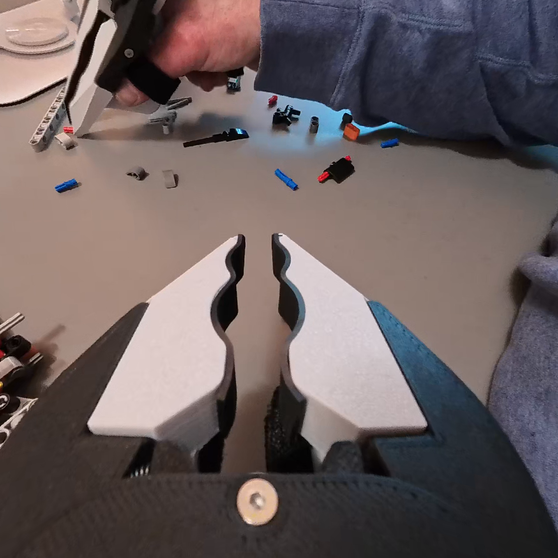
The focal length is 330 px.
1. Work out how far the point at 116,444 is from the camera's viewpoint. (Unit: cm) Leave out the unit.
5.9
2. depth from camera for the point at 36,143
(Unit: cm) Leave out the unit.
25.4
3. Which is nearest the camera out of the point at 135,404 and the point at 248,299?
point at 135,404
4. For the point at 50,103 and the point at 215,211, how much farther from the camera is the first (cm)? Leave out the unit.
4.8
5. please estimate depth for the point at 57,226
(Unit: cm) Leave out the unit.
22.3
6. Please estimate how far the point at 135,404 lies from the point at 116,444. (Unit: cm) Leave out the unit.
0.8
